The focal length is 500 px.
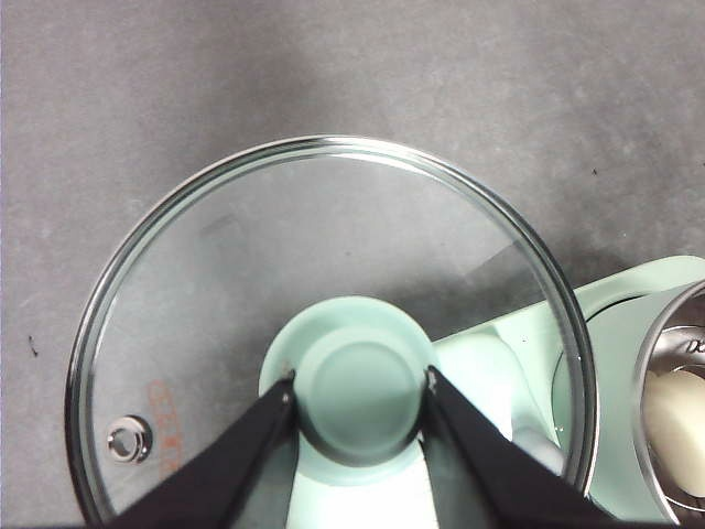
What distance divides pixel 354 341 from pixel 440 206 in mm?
311

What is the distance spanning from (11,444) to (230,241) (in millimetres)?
202

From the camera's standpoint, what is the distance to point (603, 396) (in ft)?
0.90

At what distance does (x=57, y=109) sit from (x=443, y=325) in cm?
34.4

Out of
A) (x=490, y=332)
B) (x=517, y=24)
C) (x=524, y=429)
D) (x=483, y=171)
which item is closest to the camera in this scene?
(x=524, y=429)

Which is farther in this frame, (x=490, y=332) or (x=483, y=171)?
(x=483, y=171)

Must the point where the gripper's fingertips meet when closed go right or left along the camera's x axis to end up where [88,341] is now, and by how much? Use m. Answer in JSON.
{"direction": "left", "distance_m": 0.080}

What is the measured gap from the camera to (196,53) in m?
0.41

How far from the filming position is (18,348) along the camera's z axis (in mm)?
354

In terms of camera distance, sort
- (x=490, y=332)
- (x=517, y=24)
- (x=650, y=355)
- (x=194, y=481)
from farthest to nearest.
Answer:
(x=517, y=24) → (x=490, y=332) → (x=650, y=355) → (x=194, y=481)

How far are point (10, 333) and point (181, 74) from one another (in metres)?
0.23

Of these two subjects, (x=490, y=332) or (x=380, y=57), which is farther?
(x=380, y=57)

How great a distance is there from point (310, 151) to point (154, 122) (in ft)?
0.94

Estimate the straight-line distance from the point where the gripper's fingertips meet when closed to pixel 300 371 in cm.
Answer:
2.1

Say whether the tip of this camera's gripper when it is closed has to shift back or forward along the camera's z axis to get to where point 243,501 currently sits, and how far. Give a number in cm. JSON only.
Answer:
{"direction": "back", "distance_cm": 4.6}

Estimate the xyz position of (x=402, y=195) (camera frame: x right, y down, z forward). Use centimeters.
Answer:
(3.4, -5.7, 40.6)

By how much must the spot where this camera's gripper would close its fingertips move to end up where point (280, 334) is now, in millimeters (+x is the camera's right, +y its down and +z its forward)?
(-21, -13, 0)

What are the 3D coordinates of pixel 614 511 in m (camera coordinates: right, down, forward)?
(0.145, 0.141, 0.287)

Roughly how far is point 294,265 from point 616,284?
0.25 metres

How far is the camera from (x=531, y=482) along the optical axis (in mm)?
74

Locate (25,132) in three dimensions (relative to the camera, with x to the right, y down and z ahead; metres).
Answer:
(-0.257, -0.102, 0.385)

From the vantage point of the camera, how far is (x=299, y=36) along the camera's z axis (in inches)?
16.77

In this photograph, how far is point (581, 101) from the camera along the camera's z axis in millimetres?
438

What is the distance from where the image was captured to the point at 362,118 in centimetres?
41.7

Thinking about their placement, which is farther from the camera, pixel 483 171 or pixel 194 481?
pixel 483 171

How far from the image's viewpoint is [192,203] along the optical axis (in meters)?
0.15

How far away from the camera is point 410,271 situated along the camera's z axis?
1.292ft
